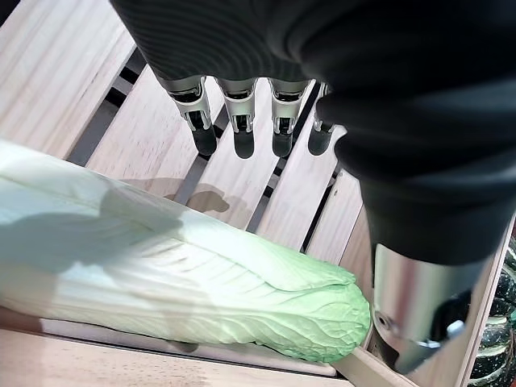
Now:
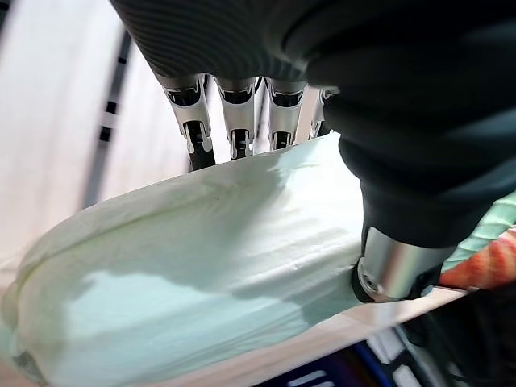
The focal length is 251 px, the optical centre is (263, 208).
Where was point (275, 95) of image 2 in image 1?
on the gripper
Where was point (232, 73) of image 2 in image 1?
on the gripper
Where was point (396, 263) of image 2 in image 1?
on the gripper
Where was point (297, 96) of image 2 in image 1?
on the gripper
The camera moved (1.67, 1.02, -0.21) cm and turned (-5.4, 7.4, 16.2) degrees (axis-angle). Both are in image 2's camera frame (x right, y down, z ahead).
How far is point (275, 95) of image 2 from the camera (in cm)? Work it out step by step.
Match in image 1: it moves with the camera, so can't triangulate
Estimated depth ≈ 12.4 cm
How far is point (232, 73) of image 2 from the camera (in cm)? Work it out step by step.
Match in image 1: it moves with the camera, so can't triangulate
Estimated depth ≈ 7.8 cm
